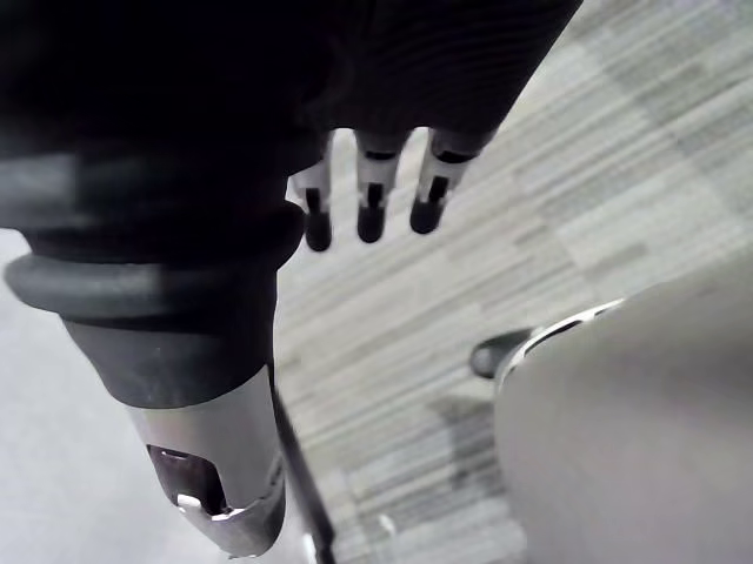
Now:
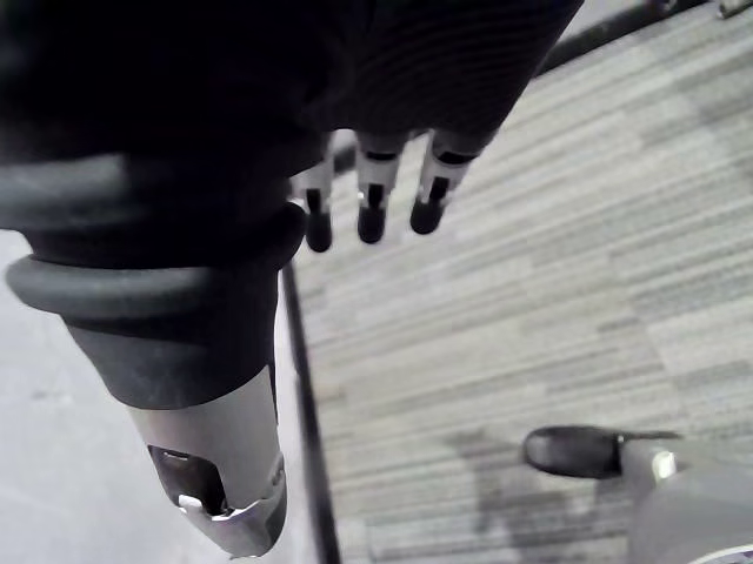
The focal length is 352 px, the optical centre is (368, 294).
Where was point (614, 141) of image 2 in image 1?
hidden
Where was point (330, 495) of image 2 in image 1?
[304, 454]
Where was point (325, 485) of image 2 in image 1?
[298, 447]
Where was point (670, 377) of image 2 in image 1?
[580, 271]
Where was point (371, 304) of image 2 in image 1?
[307, 267]
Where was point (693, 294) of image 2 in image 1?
[588, 194]
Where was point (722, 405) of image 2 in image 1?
[626, 284]
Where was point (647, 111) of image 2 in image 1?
hidden
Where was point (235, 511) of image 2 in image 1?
on the gripper
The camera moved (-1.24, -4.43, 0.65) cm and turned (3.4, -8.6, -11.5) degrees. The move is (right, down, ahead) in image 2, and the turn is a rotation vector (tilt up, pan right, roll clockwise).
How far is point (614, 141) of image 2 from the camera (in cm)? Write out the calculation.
In image 1: hidden, so can't triangulate
Estimated depth ≈ 59.1 cm
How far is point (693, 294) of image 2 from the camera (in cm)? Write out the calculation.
In image 1: (588, 194)
Lens distortion: small
Without the rotation = (588, 194) rotated by (-3.4, 8.6, 11.5) degrees = (682, 262)
Parallax in y = 262 − 294 = -32 px
Pixels from centre = 262 − 294 = -32 px
Depth = (focal length × move down − pixels from centre × move ahead) ÷ parallax = (352 × (-4.43) − (-32) × 0.65) ÷ (-32) = (-1559.36 − (-20.8)) ÷ (-32) = -1538.56 ÷ (-32) = 48.1 cm
